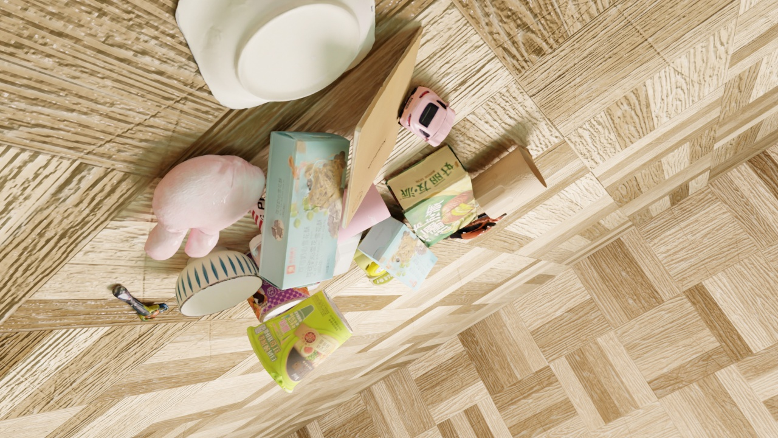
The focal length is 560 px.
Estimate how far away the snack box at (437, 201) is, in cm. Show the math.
Edges: (417, 162), (459, 229)
Actual span across the view ≈ 13.2 cm
Span in pixels = √((459 - 417)² + (229 - 162)²) = 79 px
Depth = focal length × actual span / span in pixels = 560 × 13.2 / 79 = 93.6 cm
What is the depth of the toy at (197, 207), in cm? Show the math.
Edges: (240, 157), (147, 255)
Actual span across the view ≈ 14.8 cm
Span in pixels = √((240 - 147)² + (255 - 157)²) = 135 px
Depth = focal length × actual span / span in pixels = 560 × 14.8 / 135 = 61.4 cm
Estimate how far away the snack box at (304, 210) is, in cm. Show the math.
Edges: (311, 132), (295, 287)
Actual span across the view ≈ 17.6 cm
Span in pixels = √((311 - 295)² + (287 - 132)²) = 156 px
Depth = focal length × actual span / span in pixels = 560 × 17.6 / 156 = 63.2 cm
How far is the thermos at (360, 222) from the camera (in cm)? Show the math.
Edges: (254, 236), (382, 220)
Actual span across the view ≈ 18.2 cm
Span in pixels = √((382 - 254)² + (236 - 220)²) = 129 px
Depth = focal length × actual span / span in pixels = 560 × 18.2 / 129 = 79.0 cm
